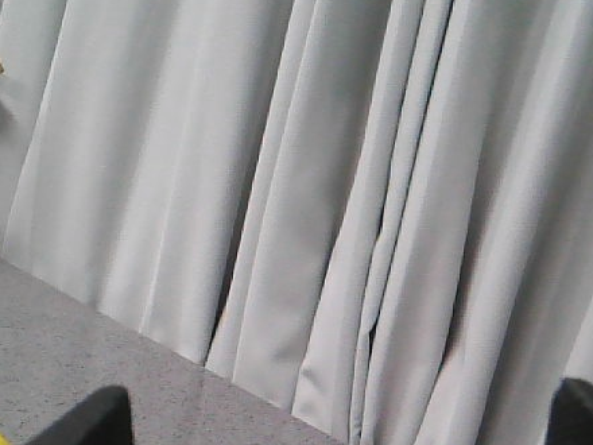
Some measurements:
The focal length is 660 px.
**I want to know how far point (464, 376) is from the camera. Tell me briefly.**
Relative to the camera, point (464, 376) sits at a depth of 61.1 cm.

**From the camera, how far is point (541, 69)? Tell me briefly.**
Point (541, 69) lies at roughly 59.3 cm from the camera.

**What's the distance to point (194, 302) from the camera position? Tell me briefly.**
In this image, the depth of point (194, 302) is roughly 79.3 cm.

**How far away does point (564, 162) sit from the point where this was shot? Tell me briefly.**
Relative to the camera, point (564, 162) sits at a depth of 57.7 cm.

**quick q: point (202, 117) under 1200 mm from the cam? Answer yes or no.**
Yes

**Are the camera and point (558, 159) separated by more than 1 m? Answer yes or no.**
No

